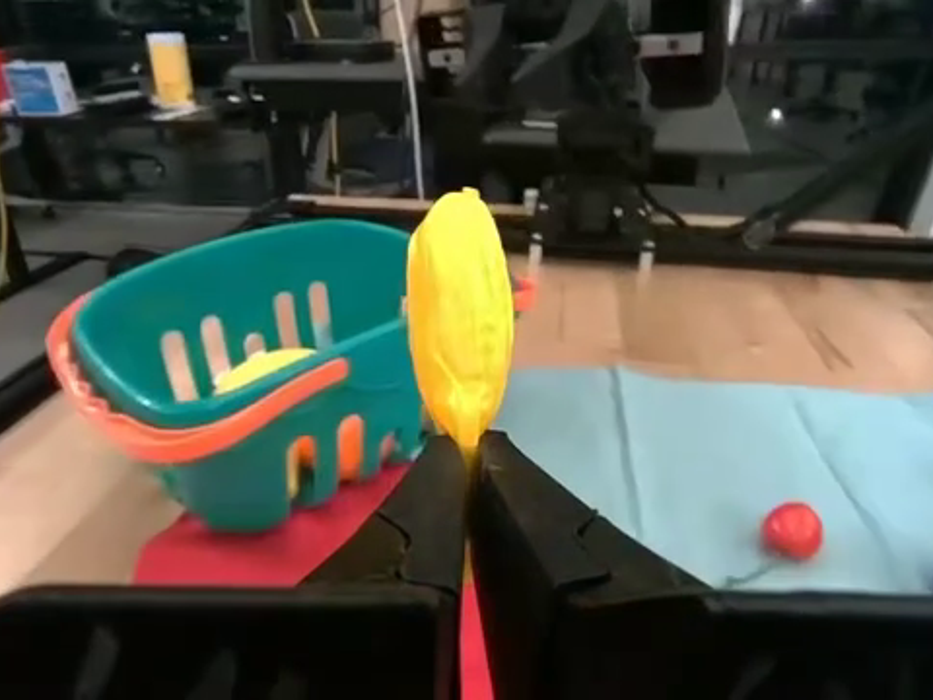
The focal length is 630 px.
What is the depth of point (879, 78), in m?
3.030
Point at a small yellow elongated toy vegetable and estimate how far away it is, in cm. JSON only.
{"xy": [461, 298], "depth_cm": 10.1}
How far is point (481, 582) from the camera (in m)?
0.089
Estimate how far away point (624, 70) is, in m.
0.348
